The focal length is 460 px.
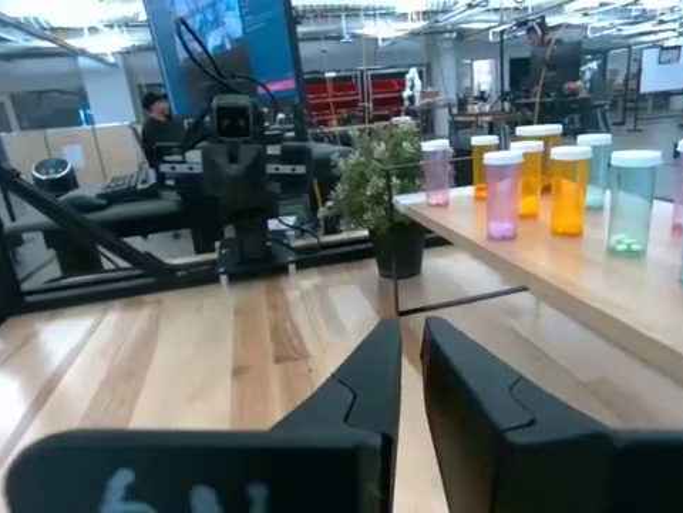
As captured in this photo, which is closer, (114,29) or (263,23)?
(263,23)

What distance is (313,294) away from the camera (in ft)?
2.17

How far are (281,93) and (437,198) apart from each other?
25.48 inches

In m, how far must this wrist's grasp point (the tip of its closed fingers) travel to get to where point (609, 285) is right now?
0.18

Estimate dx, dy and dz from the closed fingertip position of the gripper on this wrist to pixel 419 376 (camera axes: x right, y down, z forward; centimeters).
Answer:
(5.8, 9.7, 32.8)

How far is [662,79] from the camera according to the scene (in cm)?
414.2

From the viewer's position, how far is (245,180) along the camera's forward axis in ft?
1.74

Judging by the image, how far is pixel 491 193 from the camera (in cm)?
32.4

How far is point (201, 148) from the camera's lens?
1.821 feet

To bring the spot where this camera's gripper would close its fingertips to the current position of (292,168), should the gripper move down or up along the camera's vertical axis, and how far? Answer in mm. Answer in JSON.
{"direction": "up", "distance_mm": 131}

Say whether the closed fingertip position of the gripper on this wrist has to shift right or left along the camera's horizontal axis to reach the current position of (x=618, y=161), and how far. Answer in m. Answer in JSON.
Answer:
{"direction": "right", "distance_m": 0.150}

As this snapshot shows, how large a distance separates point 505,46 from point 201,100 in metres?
3.68

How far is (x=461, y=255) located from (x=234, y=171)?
1.329 feet

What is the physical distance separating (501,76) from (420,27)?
2.864 feet

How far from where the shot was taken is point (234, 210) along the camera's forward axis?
2.360 feet

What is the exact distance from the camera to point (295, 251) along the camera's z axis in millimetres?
789

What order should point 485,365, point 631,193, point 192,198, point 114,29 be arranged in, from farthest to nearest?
point 114,29 → point 192,198 → point 631,193 → point 485,365

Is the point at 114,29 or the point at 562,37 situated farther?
the point at 562,37

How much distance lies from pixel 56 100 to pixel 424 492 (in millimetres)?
4311

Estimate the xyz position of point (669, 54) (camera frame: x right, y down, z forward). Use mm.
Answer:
(3073, -1888, 4078)

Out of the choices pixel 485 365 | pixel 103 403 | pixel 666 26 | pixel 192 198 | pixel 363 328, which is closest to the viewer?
pixel 485 365

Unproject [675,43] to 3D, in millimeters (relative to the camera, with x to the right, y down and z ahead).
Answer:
(3125, -1994, 4072)

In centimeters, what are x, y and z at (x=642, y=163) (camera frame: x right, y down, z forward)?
(17.7, -5.5, 25.7)

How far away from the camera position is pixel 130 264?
29.05 inches

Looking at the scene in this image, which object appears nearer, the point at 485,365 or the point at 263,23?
the point at 485,365

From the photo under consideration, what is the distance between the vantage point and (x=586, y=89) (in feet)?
13.78

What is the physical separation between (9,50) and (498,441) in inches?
181.05
